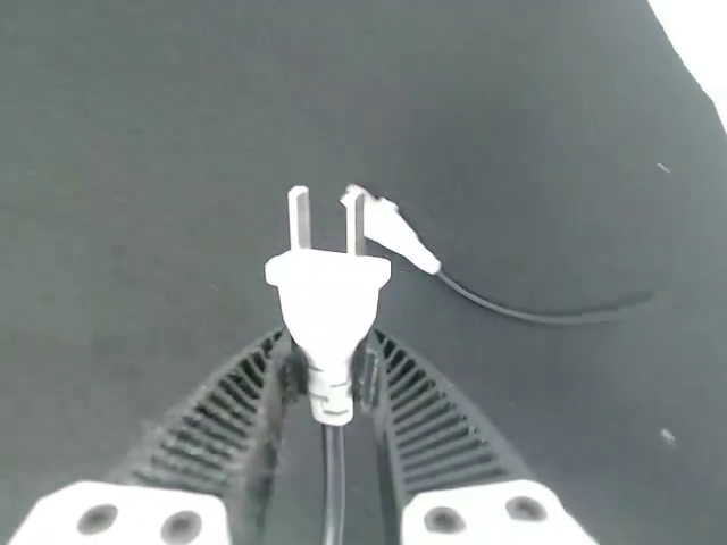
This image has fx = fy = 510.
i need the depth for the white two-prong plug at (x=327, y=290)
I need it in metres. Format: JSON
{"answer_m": 0.110}
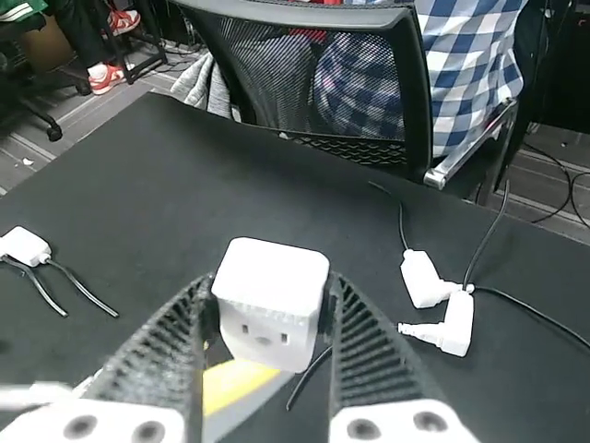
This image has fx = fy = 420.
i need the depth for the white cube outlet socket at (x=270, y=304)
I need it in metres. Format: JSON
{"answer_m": 0.113}
